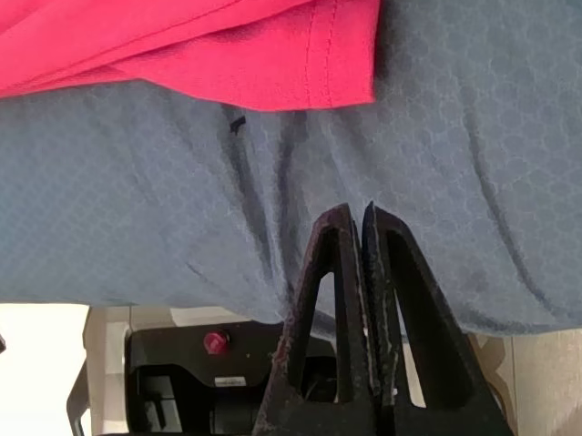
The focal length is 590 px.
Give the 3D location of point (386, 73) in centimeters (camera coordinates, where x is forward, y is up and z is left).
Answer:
(20.7, 5.0, -3.3)

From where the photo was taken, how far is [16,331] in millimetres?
1145

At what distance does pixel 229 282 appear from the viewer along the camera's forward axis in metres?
0.287

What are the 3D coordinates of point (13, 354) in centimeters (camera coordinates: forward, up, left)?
(116.4, -27.1, 54.9)

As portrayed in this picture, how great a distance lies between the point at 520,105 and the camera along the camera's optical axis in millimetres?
195

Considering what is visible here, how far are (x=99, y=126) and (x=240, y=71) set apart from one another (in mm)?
95

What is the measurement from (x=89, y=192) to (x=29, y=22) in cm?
8.2

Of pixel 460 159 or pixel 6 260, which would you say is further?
pixel 6 260

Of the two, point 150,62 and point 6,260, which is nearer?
point 150,62

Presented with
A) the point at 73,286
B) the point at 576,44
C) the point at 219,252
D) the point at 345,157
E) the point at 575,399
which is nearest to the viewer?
the point at 576,44

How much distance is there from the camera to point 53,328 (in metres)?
1.102

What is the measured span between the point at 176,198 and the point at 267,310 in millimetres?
74

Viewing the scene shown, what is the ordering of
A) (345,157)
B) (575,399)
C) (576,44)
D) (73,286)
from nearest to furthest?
(576,44) → (345,157) → (73,286) → (575,399)

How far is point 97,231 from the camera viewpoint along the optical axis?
0.986ft

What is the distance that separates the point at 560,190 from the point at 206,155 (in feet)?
0.456

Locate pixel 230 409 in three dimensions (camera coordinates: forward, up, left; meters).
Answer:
(0.697, -0.229, 0.072)

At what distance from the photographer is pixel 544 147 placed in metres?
0.198

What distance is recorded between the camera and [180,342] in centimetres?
69.1

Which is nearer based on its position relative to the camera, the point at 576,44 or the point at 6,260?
the point at 576,44

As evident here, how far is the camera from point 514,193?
20.8cm

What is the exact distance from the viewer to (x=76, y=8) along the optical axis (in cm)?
22.8

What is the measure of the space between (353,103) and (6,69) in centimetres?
15.6

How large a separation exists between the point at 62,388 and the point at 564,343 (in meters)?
0.896
